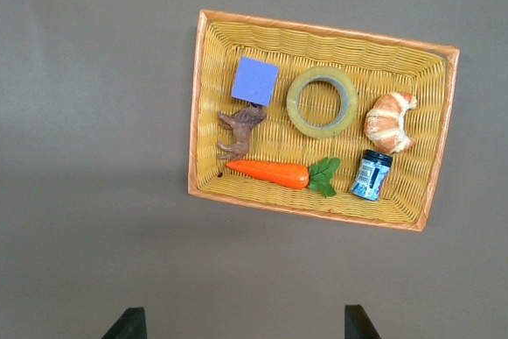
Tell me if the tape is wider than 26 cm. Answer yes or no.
no
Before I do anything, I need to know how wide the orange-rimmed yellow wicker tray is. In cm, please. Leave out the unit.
39.4
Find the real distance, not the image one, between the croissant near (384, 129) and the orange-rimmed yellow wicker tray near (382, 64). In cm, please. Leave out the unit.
10.6
